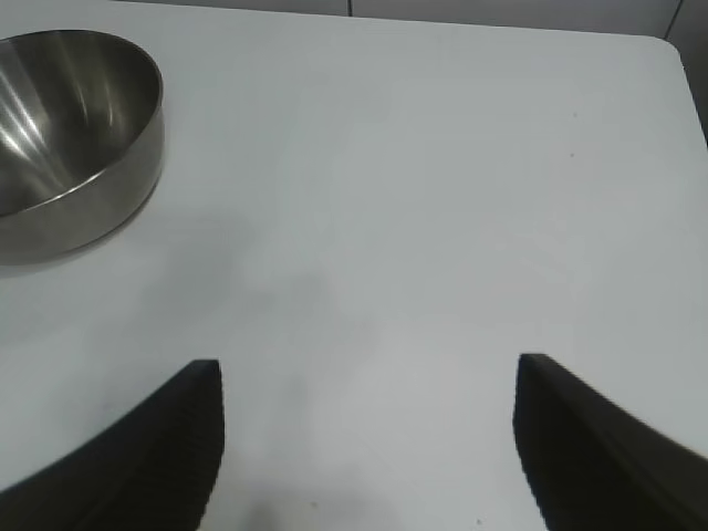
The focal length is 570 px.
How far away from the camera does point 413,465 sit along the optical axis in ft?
1.030

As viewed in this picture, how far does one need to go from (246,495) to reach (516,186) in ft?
1.014

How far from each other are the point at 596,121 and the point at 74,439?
486 mm

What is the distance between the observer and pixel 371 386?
0.345m

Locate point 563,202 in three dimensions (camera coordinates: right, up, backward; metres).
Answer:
(0.164, 0.040, -0.453)

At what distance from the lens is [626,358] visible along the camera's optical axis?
1.180 ft

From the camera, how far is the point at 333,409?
335 mm

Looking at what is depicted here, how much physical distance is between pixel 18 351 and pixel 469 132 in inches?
15.34

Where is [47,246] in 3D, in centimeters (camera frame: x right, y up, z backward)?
(-20.3, 0.5, -37.5)

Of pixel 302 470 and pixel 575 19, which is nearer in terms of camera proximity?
pixel 302 470

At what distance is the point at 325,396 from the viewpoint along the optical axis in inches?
13.41

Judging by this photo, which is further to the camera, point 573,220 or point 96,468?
point 573,220

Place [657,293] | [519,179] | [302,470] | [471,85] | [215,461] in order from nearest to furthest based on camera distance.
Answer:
[215,461], [302,470], [657,293], [519,179], [471,85]

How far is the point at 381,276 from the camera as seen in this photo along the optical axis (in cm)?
40.2

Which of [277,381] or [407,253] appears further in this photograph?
[407,253]

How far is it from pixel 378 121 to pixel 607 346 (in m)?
0.279

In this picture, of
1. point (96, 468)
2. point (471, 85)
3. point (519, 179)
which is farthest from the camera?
point (471, 85)

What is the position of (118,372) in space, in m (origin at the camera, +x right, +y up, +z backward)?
(-0.146, -0.073, -0.351)

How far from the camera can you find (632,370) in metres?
0.355

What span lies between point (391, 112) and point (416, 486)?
343 mm

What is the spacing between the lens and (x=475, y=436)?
32.5cm

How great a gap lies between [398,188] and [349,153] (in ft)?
0.201

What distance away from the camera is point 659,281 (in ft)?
1.316
